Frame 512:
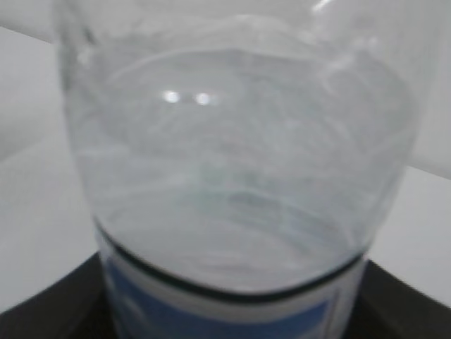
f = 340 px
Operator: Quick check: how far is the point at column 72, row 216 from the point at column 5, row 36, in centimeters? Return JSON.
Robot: {"value_cm": 46.9}
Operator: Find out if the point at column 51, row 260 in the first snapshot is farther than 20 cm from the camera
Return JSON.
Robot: {"value": true}
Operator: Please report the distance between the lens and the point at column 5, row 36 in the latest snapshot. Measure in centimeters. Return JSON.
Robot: {"value_cm": 59.5}
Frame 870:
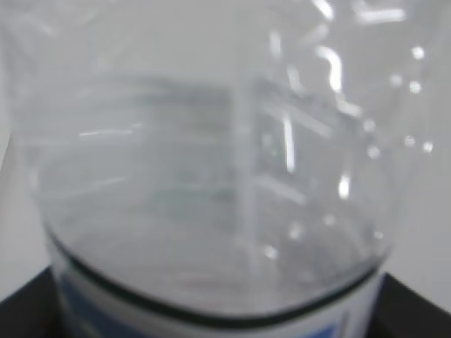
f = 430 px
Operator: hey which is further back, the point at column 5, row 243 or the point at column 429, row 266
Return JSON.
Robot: {"value": "point at column 5, row 243"}
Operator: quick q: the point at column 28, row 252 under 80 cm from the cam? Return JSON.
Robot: {"value": true}
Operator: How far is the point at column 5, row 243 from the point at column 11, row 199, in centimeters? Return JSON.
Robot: {"value_cm": 4.6}
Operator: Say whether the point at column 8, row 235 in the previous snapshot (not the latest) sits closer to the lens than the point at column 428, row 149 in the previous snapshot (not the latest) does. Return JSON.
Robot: {"value": true}
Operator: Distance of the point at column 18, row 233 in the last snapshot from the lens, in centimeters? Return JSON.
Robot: {"value_cm": 43.3}
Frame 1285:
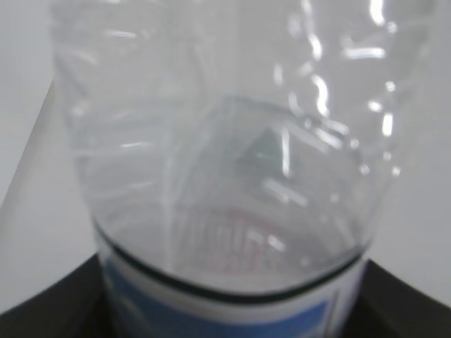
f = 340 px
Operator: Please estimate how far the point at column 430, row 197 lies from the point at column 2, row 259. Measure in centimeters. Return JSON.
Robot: {"value_cm": 46.0}
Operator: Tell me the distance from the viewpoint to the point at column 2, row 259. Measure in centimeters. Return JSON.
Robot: {"value_cm": 39.4}
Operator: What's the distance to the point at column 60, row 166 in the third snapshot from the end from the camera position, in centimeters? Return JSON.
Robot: {"value_cm": 34.2}
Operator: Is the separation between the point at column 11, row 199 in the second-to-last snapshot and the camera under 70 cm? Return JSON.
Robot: {"value": true}
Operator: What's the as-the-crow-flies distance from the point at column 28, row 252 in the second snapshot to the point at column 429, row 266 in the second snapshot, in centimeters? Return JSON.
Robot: {"value_cm": 36.0}
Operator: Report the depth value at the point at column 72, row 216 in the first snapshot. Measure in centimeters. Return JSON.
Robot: {"value_cm": 29.2}
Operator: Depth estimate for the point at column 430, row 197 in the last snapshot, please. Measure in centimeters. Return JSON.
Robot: {"value_cm": 33.3}
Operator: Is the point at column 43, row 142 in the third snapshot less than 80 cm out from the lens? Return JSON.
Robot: {"value": true}
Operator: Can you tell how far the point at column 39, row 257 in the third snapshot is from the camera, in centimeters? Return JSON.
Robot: {"value_cm": 39.7}
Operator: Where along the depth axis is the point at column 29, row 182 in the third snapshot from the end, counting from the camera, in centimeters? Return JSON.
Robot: {"value_cm": 31.9}
